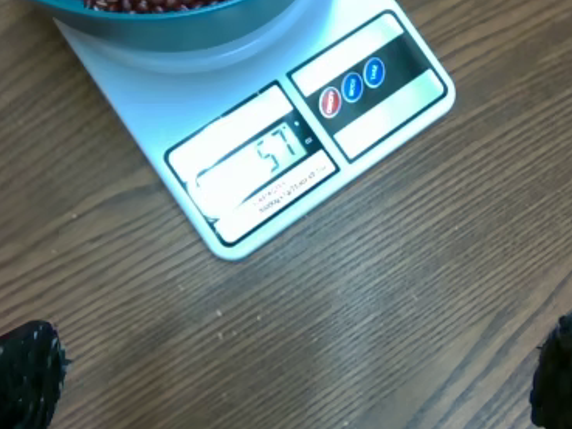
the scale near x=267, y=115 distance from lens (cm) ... 25.0
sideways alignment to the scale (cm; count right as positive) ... -2.1
